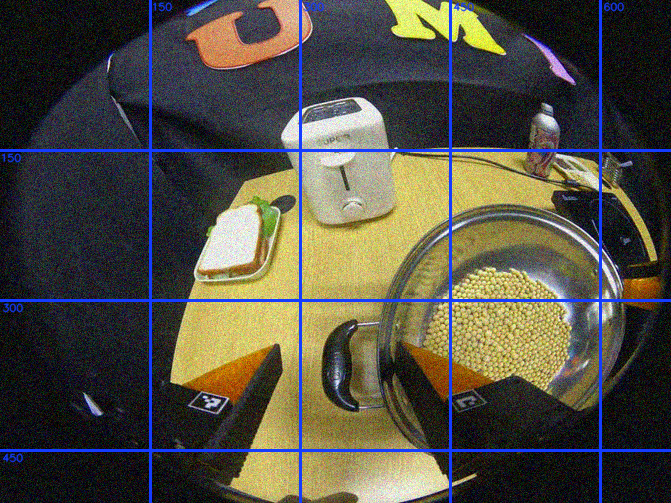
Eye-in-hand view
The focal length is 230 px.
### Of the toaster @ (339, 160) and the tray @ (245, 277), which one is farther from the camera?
the tray

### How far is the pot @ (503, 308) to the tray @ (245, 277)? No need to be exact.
30 centimeters

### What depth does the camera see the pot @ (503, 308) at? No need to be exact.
17 centimeters

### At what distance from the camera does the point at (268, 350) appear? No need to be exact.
13 centimeters

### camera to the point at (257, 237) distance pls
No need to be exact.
29 centimeters

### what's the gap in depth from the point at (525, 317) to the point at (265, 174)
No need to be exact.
38 centimeters

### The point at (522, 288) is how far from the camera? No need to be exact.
17 centimeters

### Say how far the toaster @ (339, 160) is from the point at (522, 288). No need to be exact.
25 centimeters

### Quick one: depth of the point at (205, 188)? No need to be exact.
55 centimeters

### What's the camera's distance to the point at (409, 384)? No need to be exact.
10 centimeters

